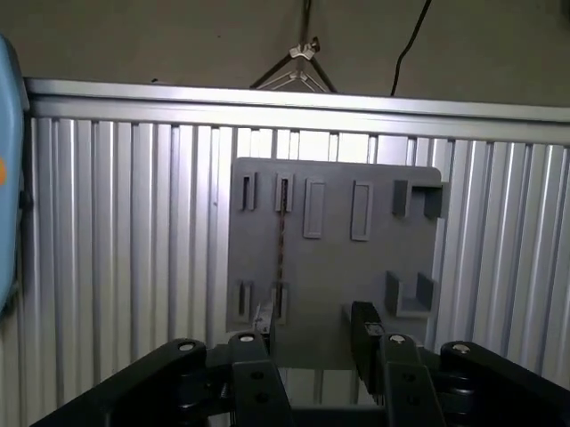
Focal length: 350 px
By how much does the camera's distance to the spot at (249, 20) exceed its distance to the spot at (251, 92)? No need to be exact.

71 centimetres.

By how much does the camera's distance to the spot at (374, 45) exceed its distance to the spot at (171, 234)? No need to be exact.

70 centimetres.

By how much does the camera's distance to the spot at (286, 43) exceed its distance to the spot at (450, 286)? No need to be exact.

69 centimetres.

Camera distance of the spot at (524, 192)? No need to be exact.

36 centimetres.

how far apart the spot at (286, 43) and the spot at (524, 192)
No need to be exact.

89 centimetres.

